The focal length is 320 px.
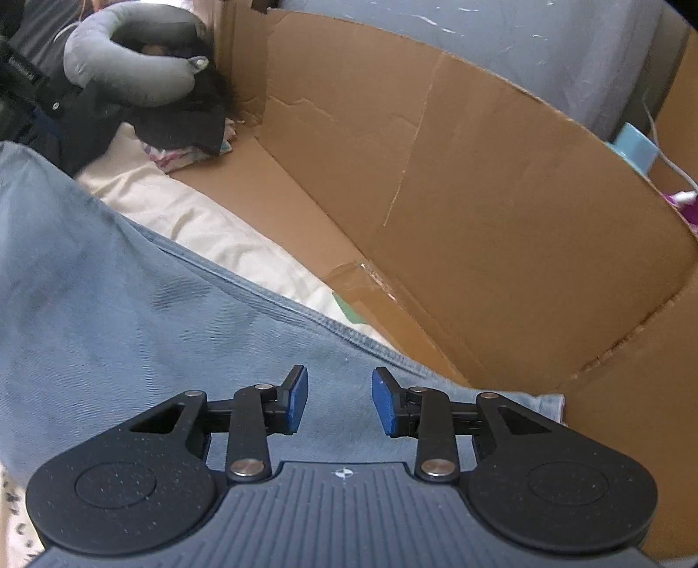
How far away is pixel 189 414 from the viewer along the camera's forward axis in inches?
2.88

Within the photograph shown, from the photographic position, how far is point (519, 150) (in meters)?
0.17

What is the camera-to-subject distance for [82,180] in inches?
11.24

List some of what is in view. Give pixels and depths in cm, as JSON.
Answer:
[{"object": "black garment", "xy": [183, 122], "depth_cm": 38.3}, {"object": "blue-grey denim-like garment", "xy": [131, 328], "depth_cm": 21.2}, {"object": "grey neck pillow", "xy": [131, 79], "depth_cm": 30.2}, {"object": "cardboard box", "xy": [502, 219], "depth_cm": 19.5}, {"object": "cream cloth", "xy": [196, 219], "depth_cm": 29.8}]

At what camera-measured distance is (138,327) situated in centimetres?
21.4

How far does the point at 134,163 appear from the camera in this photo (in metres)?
0.33

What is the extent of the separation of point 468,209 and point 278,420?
0.19 m

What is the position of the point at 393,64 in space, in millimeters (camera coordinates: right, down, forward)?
(41, -192, 218)

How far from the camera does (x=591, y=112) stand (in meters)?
0.18

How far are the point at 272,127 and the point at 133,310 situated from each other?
325 mm

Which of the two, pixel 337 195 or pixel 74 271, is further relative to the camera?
pixel 337 195

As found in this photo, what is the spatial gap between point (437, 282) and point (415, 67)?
17.9 centimetres

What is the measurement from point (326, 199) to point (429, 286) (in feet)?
0.55

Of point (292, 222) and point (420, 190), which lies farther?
point (292, 222)

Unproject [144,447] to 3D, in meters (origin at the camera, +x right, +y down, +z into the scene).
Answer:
(-0.043, 0.032, 0.055)

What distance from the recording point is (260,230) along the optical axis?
13.47 inches

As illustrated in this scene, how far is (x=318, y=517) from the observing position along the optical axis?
0.04 metres
